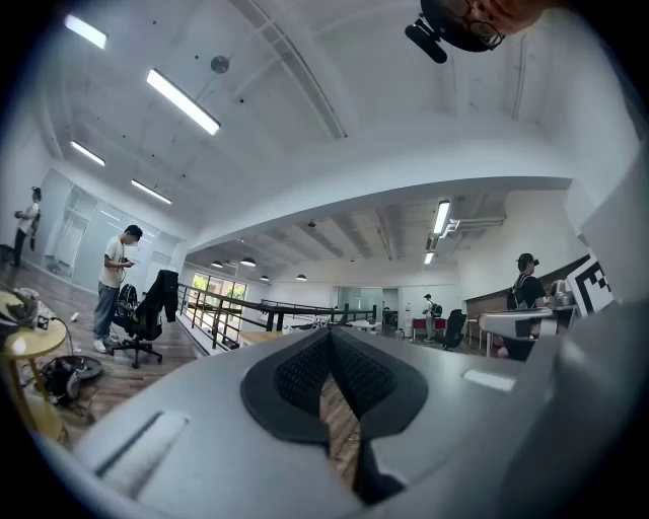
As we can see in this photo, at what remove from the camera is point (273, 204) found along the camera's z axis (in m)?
5.382

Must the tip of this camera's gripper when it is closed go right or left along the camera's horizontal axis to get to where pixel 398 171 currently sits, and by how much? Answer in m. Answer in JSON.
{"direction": "right", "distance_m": 1.670}

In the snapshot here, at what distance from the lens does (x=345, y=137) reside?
471.7 centimetres

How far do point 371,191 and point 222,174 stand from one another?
8616mm

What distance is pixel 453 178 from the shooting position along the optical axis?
8.650 ft

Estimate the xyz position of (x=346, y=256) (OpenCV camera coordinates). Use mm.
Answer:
(1683, -174, 17043)

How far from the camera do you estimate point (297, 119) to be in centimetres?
446.7

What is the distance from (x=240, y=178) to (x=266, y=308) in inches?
298.91

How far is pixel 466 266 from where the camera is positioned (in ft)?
37.167

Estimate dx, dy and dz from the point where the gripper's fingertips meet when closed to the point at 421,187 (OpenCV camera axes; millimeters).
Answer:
(2069, -1710, 2942)

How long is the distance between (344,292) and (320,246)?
18.306 ft

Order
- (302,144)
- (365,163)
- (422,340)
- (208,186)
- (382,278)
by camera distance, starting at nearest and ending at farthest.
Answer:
1. (365,163)
2. (302,144)
3. (208,186)
4. (422,340)
5. (382,278)

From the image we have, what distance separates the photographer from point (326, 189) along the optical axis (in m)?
4.311

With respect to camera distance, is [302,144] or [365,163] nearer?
[365,163]

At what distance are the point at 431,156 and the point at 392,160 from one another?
102.3 cm

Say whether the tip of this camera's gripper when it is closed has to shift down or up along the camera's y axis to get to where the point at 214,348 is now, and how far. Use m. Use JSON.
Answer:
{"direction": "down", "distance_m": 3.520}

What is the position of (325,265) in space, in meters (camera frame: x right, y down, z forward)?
(-0.744, 0.781, 18.037)

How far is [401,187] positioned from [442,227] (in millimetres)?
5991

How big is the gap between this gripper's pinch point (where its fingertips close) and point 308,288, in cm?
1790.1

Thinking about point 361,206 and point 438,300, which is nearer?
point 361,206

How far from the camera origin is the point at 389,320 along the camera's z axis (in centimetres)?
1438.6

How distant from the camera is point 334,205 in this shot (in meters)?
4.105

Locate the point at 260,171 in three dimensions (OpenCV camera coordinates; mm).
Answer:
(-3712, -4533, 6930)

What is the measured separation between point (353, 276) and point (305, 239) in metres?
6.428

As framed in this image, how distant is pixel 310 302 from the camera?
16811 millimetres

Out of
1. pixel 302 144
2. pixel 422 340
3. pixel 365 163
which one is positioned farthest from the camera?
pixel 422 340
